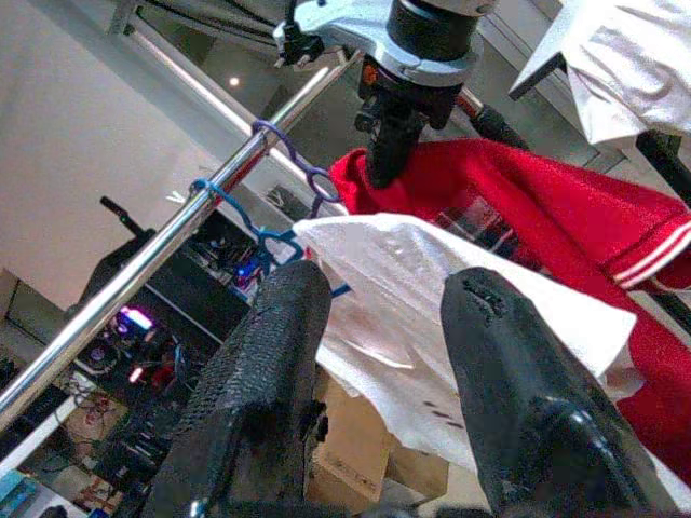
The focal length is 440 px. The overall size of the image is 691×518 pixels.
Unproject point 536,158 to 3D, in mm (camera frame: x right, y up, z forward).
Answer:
(120, 64, 275)

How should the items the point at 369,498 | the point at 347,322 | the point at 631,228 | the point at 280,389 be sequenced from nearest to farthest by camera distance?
the point at 280,389 → the point at 631,228 → the point at 347,322 → the point at 369,498

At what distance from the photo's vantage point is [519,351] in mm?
69

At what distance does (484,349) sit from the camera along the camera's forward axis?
7.6 centimetres

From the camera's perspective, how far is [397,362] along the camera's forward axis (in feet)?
1.33

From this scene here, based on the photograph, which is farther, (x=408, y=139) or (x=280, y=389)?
(x=408, y=139)

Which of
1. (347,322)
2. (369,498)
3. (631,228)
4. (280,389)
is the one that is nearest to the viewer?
(280,389)

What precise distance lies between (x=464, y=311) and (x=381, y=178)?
25.2 cm

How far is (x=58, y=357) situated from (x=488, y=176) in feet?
1.29

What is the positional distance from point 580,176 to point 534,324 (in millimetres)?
243

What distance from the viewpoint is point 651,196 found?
10.71 inches

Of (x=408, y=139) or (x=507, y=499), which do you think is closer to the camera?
(x=507, y=499)

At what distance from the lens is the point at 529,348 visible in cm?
6.8

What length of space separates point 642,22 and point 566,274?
1.312 ft

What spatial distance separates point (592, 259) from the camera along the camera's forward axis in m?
0.28

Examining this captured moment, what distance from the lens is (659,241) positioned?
0.826 feet

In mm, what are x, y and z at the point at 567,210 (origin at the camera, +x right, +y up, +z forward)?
(142, 30, 278)

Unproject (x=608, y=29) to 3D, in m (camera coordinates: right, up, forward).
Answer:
(0.318, 0.278, 0.522)

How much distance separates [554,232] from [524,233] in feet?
0.06

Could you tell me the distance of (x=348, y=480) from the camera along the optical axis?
1.03 metres

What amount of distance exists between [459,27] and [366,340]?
0.27m

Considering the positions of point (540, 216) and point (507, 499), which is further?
point (540, 216)

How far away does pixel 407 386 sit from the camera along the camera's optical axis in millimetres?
428
